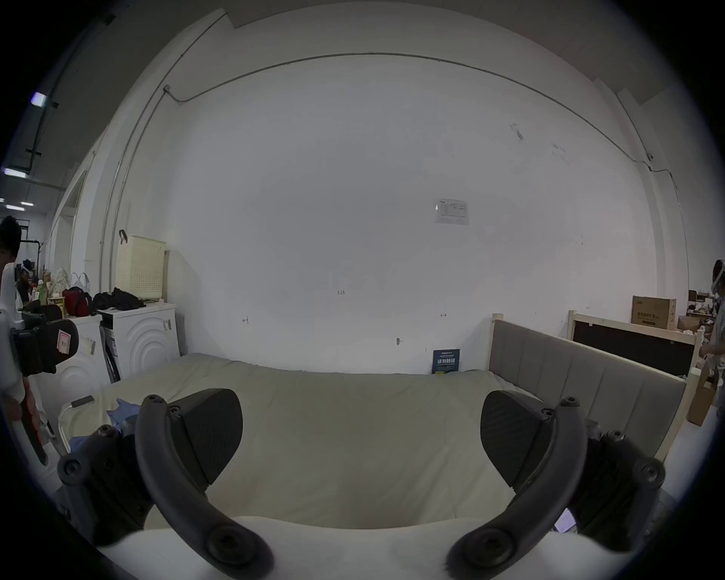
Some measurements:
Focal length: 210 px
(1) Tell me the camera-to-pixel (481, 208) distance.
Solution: That's 1.20 metres.
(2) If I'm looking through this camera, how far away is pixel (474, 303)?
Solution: That's 1.21 metres.
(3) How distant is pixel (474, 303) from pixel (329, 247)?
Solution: About 0.96 metres.
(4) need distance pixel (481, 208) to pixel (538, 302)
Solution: Close to 0.78 metres.
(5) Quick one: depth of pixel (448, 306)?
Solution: I'd estimate 1.22 metres.
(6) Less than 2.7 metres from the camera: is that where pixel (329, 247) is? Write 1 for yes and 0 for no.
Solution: 1
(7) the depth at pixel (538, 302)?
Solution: It's about 1.19 metres away.
